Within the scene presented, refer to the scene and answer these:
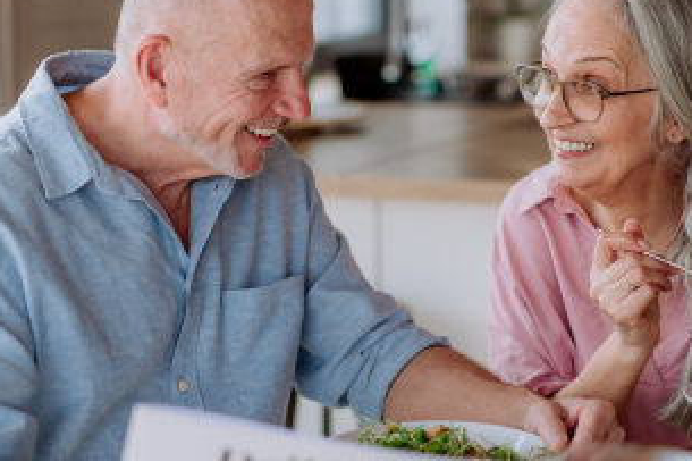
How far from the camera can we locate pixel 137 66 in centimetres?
143

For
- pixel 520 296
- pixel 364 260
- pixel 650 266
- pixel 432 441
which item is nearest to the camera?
pixel 432 441

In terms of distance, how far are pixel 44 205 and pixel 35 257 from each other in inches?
3.0

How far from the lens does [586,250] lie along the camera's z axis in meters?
1.75

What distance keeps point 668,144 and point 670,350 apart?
0.89ft

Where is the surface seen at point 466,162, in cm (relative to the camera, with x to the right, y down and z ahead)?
(25, -14, 276)

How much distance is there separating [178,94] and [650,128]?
2.07ft

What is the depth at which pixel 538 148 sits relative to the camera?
9.63 ft

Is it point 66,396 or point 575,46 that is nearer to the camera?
point 66,396

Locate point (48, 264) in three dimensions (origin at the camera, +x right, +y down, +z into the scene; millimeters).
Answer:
(-294, 34, 1327)

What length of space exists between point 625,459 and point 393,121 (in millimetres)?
2773

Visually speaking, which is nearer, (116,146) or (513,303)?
(116,146)

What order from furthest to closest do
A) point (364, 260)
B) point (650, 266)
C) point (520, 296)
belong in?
point (364, 260)
point (520, 296)
point (650, 266)

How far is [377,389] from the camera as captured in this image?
1576 mm

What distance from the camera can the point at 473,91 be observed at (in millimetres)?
3990

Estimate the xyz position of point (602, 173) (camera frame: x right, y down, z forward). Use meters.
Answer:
(0.33, -0.07, 1.70)

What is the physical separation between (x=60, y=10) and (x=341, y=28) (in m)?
2.17

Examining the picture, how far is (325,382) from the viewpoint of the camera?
1.62 meters

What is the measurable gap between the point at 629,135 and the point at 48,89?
28.6 inches

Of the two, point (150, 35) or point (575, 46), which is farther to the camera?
point (575, 46)

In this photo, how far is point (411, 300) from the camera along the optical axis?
8.70ft

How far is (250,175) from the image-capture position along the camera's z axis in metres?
1.50

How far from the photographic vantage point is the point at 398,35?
4.97 metres
